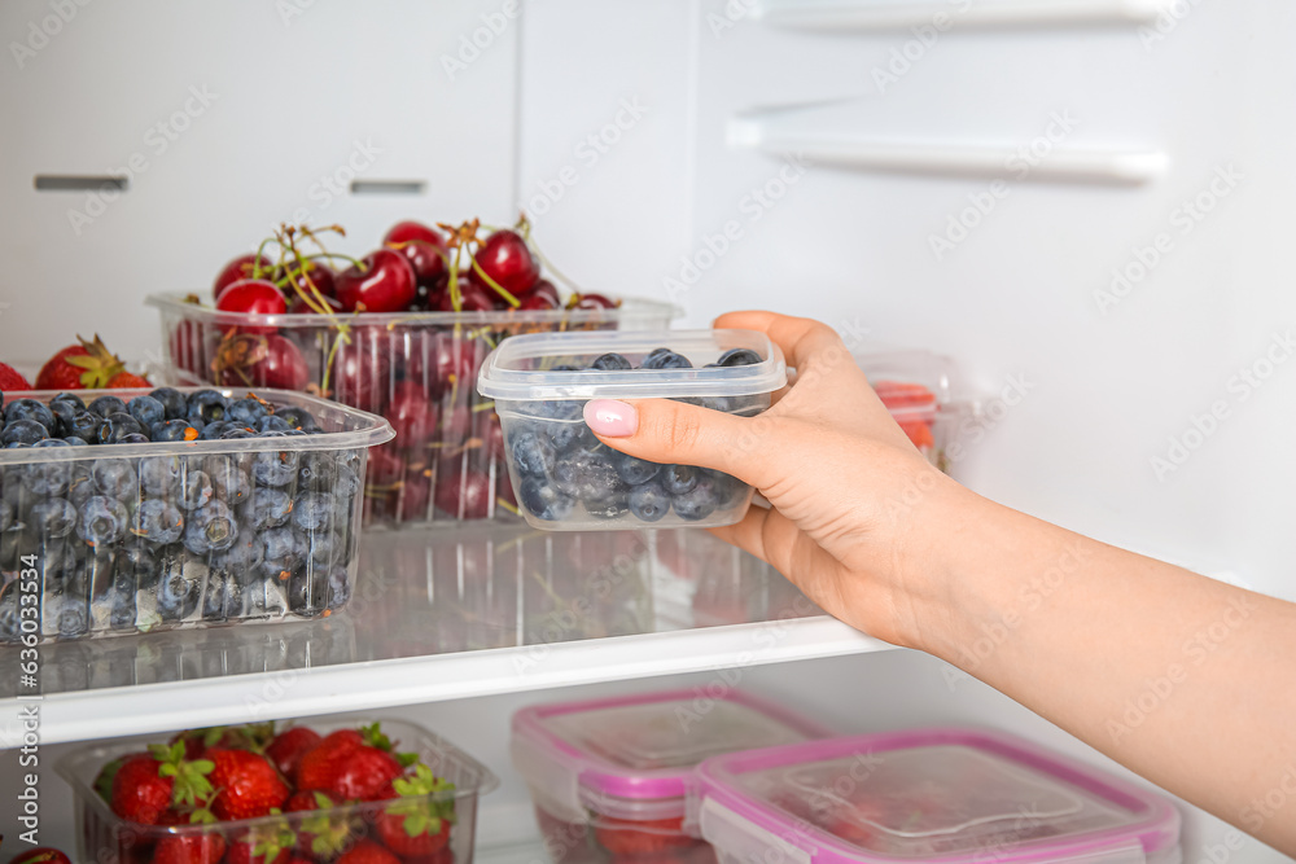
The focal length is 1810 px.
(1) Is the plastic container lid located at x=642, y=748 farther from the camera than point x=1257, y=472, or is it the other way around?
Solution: plastic container lid located at x=642, y=748
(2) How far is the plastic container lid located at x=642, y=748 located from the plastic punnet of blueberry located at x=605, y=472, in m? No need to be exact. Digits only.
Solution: 0.23
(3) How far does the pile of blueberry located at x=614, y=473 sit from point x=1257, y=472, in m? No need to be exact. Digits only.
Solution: 0.23
